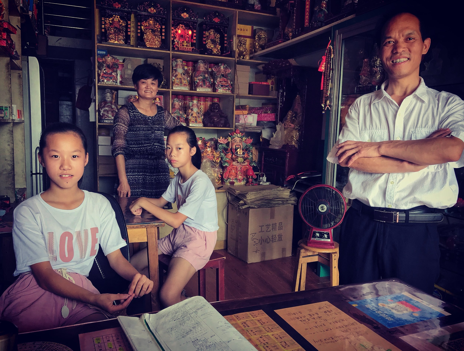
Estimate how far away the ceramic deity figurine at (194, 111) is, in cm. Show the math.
Endpoints: (192, 100), (195, 126)
True size ≈ 28.9 cm
Apparent size = √((195 − 192)² + (126 − 100)²) = 26 px
Focal length ≈ 330 px
Depth = focal length × true size / apparent size = 330 × 28.9 / 26 = 366.8 cm
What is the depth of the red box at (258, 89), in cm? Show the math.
Endpoints: (248, 88), (269, 88)
True size ≈ 24.0 cm
Apparent size = 269 − 248 = 21 px
Depth = focal length × true size / apparent size = 330 × 24.0 / 21 = 377.1 cm
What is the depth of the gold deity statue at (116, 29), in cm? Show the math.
Endpoints: (115, 15), (115, 43)
True size ≈ 27.7 cm
Apparent size = 43 − 15 = 28 px
Depth = focal length × true size / apparent size = 330 × 27.7 / 28 = 326.5 cm
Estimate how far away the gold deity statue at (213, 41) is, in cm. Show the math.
Endpoints: (211, 29), (214, 54)
True size ≈ 28.5 cm
Apparent size = √((214 − 211)² + (54 − 29)²) = 25 px
Depth = focal length × true size / apparent size = 330 × 28.5 / 25 = 376.2 cm
